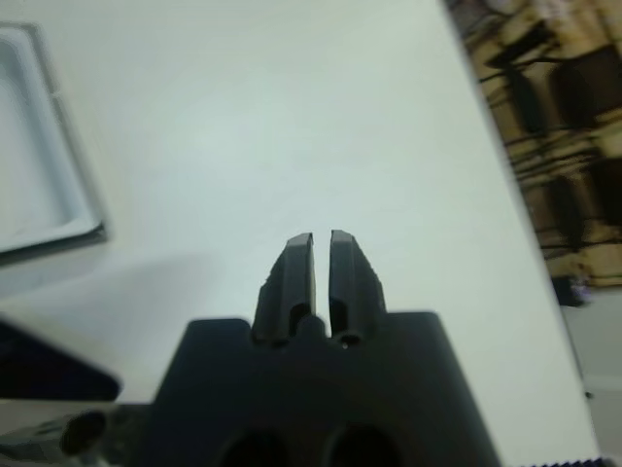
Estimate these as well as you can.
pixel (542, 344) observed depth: 16.3 in
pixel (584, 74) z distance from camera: 69.5 in
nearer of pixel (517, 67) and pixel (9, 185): pixel (9, 185)
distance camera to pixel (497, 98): 81.1 in
